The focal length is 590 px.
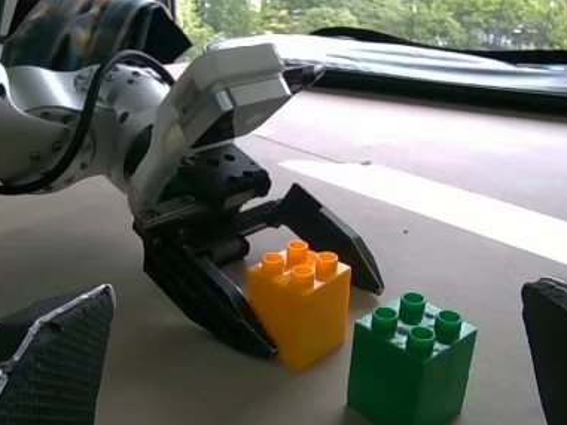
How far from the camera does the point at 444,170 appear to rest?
446mm

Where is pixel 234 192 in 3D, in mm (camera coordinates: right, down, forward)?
(-23, -9, 272)

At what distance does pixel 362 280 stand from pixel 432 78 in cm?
44.1

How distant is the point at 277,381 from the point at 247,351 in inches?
0.79

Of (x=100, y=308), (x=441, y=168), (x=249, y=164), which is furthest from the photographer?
(x=441, y=168)

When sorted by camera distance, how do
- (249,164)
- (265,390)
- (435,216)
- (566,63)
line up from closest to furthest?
(265,390), (249,164), (435,216), (566,63)

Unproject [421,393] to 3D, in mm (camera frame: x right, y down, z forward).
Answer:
(45, 59, 189)

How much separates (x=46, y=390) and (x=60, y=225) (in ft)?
0.97

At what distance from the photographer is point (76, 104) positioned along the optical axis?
296 millimetres

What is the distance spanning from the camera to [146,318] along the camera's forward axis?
0.27 meters

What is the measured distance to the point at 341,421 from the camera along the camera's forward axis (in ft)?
0.69

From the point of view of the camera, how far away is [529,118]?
1.975ft

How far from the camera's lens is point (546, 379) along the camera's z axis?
91mm

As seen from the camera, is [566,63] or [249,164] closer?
[249,164]

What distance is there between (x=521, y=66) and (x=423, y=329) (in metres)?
0.64

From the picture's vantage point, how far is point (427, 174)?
1.427 feet

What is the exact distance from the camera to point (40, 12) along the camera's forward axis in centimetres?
110.7

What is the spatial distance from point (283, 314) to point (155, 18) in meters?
0.89

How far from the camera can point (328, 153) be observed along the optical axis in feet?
1.57

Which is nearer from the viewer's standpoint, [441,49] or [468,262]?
[468,262]

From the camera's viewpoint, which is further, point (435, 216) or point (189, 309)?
point (435, 216)

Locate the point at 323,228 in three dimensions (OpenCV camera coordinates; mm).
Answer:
(20, 8, 300)

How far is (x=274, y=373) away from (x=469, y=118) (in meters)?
0.43
